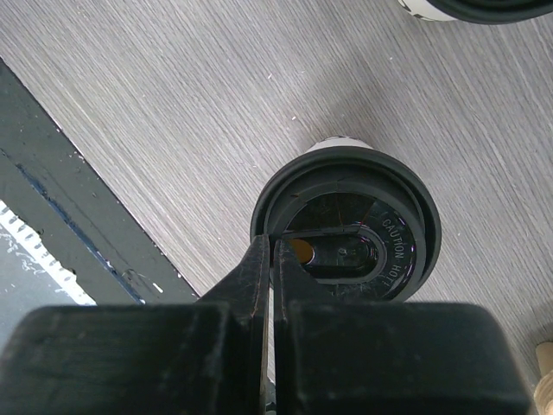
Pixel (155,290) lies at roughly 33.7 cm from the camera.
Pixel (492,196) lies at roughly 25.4 cm from the camera.
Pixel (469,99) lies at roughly 23.2 cm from the camera.
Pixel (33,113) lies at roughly 28.6 cm from the camera.
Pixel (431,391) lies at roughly 3.0 cm from the camera.
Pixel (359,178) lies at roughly 14.0 cm from the camera.
